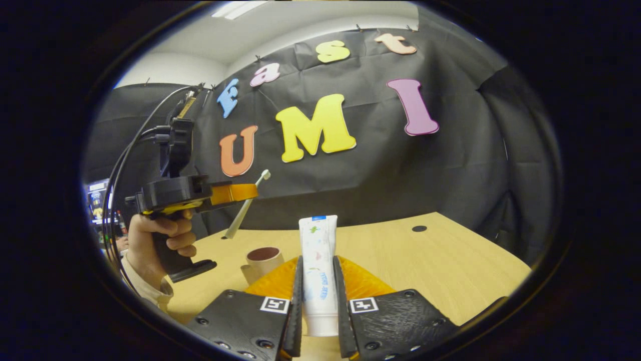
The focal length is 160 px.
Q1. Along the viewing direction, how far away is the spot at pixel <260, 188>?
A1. 78.2 cm.

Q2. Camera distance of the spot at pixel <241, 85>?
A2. 86.4 cm.

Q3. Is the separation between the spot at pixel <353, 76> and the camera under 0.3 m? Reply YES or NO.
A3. NO.

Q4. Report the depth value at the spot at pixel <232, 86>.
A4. 89.5 cm.

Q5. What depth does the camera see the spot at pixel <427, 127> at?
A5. 49.6 cm.

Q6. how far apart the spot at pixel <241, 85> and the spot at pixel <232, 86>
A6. 11.8 cm.

